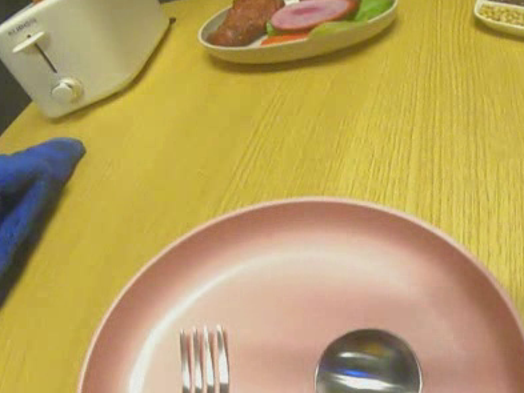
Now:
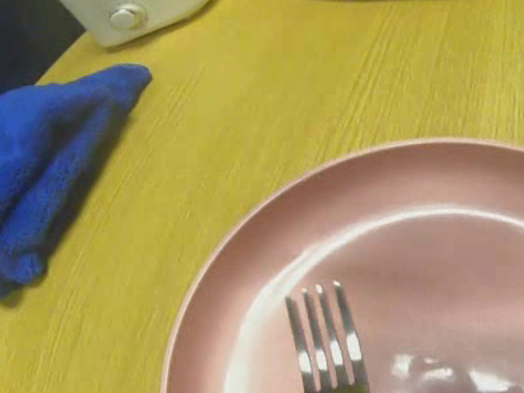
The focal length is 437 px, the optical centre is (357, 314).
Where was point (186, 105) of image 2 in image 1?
[111, 176]
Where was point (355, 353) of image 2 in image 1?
[223, 377]
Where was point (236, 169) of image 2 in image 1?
[144, 233]
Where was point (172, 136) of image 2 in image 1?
[97, 205]
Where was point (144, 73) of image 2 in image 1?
[79, 147]
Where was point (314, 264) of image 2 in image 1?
[193, 309]
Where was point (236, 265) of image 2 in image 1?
[133, 311]
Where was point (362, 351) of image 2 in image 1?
[229, 375]
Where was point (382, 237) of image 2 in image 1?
[245, 285]
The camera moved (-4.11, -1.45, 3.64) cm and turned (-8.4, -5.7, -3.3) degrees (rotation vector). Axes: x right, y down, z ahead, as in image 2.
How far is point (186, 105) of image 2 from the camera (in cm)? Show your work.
Match in image 1: (111, 176)
Lens distortion: too large to triangulate
Estimated depth ≈ 23.4 cm
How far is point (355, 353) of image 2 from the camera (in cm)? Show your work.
Match in image 1: (223, 377)
Lens distortion: too large to triangulate
Estimated depth ≈ 15.8 cm
